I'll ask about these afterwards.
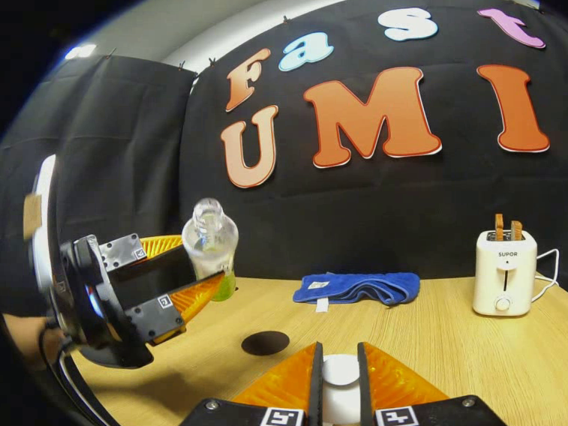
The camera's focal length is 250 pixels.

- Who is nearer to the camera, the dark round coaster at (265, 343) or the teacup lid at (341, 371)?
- The teacup lid.
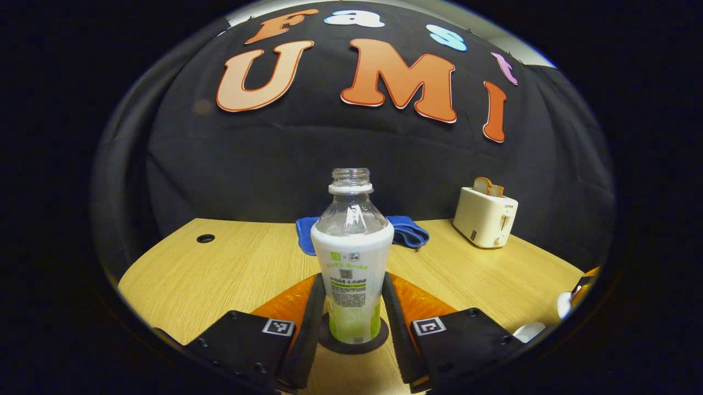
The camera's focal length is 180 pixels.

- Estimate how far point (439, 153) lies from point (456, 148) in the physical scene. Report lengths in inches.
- 2.7 in.
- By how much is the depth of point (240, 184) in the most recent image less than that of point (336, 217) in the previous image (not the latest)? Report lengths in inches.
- 10.5 in.
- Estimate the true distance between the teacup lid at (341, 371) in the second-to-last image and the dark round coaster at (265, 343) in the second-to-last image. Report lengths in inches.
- 13.3 in.
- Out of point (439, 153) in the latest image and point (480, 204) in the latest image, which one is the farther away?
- Point (439, 153) in the latest image.
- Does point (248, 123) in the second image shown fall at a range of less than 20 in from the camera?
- Yes.
